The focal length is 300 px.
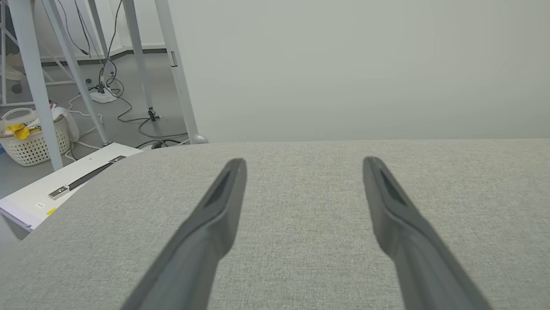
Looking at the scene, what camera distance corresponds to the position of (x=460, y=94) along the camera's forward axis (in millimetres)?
530

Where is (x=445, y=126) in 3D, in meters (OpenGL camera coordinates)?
(0.340, 0.057, -0.562)

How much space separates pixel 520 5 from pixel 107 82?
2.176 m

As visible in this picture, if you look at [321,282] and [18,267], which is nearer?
[321,282]

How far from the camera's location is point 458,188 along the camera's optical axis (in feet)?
0.974

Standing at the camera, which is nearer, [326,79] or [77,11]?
[326,79]

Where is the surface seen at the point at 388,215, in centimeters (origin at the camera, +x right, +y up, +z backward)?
(3.2, -1.7, -8.1)

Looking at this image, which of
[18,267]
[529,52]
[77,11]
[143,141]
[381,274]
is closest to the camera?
[381,274]

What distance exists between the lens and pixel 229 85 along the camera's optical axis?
1.883 ft

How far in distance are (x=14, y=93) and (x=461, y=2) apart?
274.1cm

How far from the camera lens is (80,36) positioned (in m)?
2.275

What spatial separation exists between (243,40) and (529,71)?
0.527 m

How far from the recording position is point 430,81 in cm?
52.3

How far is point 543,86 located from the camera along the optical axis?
50.8 cm

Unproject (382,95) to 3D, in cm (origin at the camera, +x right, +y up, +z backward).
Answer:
(20.4, 11.3, -54.4)

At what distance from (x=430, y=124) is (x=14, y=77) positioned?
270.5 cm

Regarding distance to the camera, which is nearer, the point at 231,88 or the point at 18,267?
the point at 18,267

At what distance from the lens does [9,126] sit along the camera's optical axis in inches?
43.46

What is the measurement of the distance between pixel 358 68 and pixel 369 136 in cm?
14.3

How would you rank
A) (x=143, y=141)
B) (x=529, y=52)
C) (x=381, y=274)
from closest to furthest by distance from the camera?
(x=381, y=274) → (x=529, y=52) → (x=143, y=141)

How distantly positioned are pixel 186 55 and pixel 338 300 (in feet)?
1.653

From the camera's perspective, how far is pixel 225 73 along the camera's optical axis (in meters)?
0.563

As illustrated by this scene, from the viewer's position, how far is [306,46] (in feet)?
1.682
